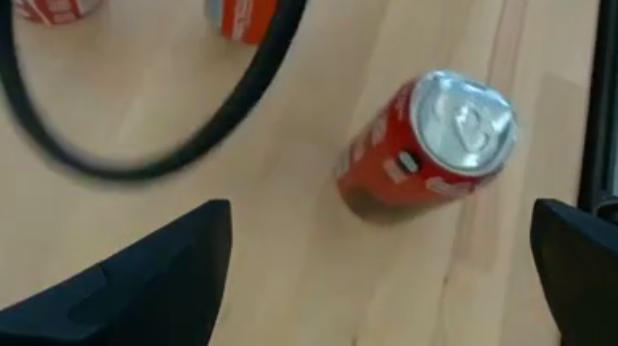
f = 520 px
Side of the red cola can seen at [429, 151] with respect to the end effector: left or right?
Right, that's it.
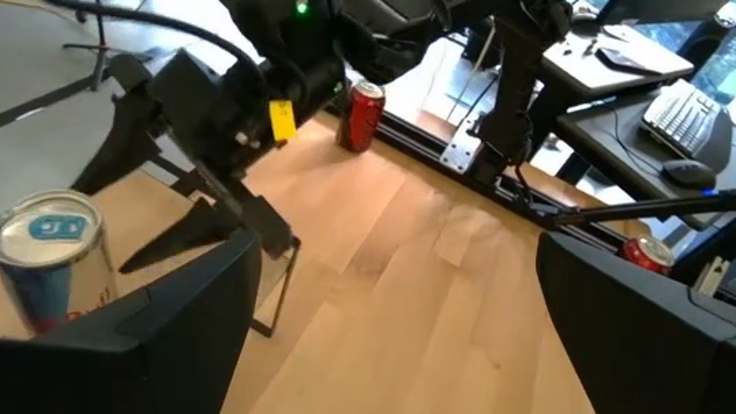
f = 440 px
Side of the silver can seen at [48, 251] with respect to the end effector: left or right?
Left, that's it.
